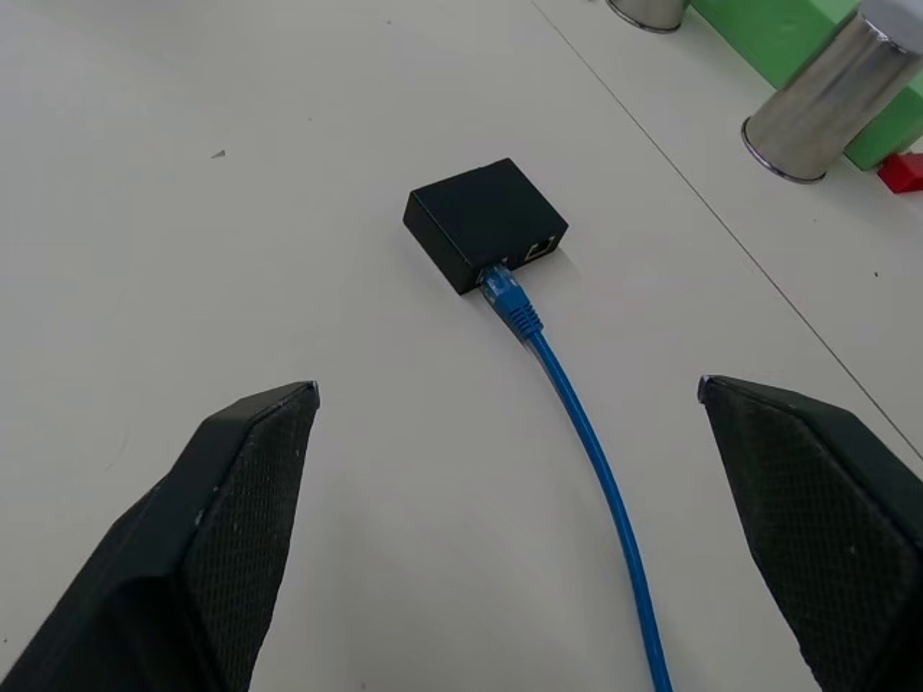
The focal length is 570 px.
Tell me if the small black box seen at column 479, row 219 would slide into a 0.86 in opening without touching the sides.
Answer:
nope
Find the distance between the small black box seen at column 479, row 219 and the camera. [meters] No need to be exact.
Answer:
About 0.22 m.
